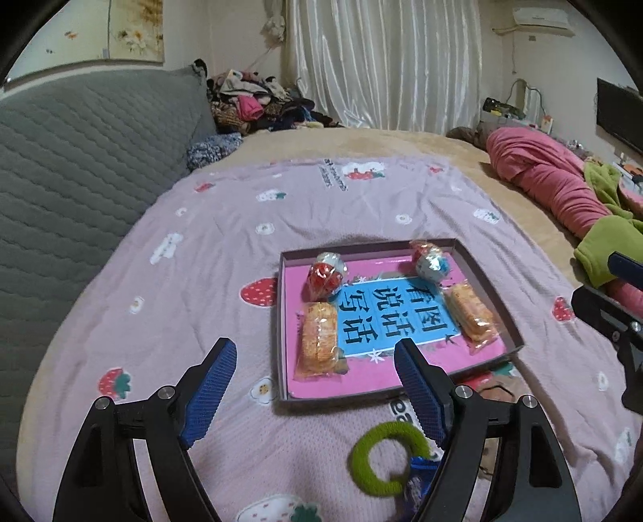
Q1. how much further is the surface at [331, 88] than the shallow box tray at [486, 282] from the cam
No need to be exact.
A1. 150 cm

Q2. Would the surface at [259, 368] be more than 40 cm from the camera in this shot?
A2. no

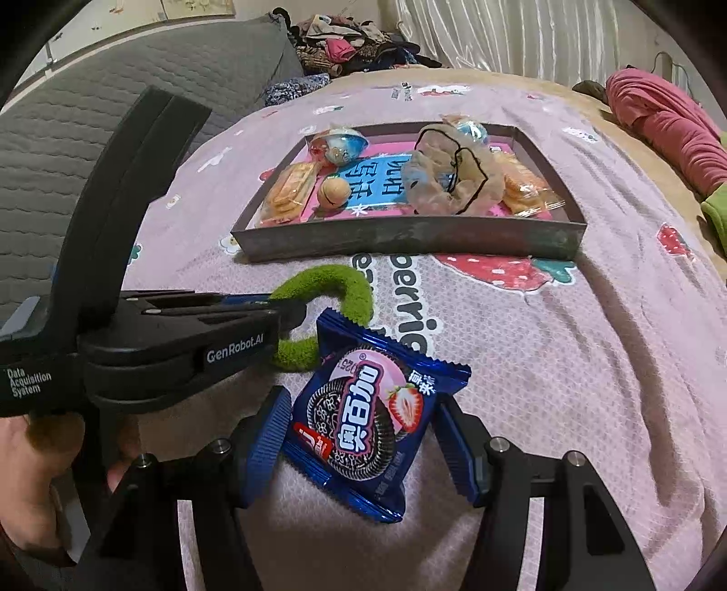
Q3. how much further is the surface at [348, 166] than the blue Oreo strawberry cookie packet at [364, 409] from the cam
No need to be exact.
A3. 21 cm

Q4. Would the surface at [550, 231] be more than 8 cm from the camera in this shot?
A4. yes

